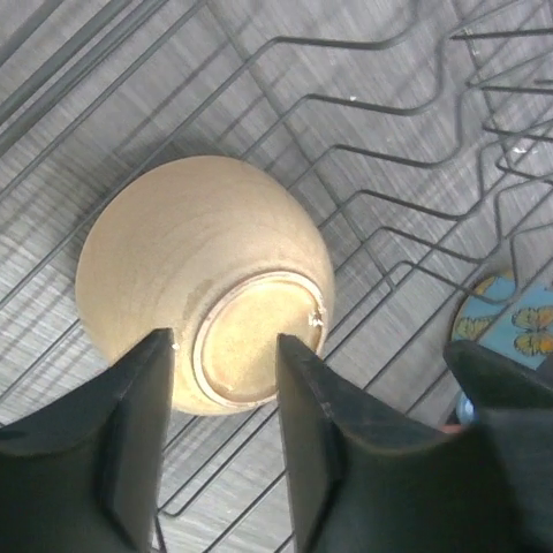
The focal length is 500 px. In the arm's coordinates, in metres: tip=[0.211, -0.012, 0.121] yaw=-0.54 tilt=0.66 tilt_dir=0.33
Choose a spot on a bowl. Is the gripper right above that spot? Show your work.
Bowl: pixel (204, 264)
Where the gripper would land: (188, 308)
Gap right in the image ≈ 0.008 m
Gap up in the image ≈ 0.013 m
Image right, in the arm's axes = (cos(yaw), sin(yaw)) = (cos(-0.54), sin(-0.54)) = (0.858, -0.514)
Image up, in the arm's axes = (-sin(yaw), cos(yaw)) = (0.514, 0.858)
Move = gap right · image right + gap up · image up = 0.008 · (0.858, -0.514) + 0.013 · (0.514, 0.858) = (0.014, 0.007) m
Goal = tip + move = (0.211, -0.012) + (0.014, 0.007) = (0.225, -0.005) m
Distance to move = √(0.014² + 0.007²) = 0.016 m
Lined up (within 0.02 m)? 0.016 < 0.02, so yes
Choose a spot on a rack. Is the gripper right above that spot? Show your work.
Rack: pixel (408, 112)
Where the gripper would land: (188, 308)
Gap right in the image ≈ 0.166 m
Gap up in the image ≈ 0.056 m
Image right, in the arm's axes = (cos(yaw), sin(yaw)) = (cos(-0.54), sin(-0.54)) = (0.858, -0.514)
Image up, in the arm's axes = (-sin(yaw), cos(yaw)) = (0.514, 0.858)
Move = gap right · image right + gap up · image up = 0.166 · (0.858, -0.514) + 0.056 · (0.514, 0.858) = (0.171, -0.037) m
Goal = tip + move = (0.211, -0.012) + (0.171, -0.037) = (0.382, -0.049) m
Distance to move = √(0.171² + (-0.037)²) = 0.175 m
Lined up (within 0.02 m)? 0.175 ≥ 0.02, so no
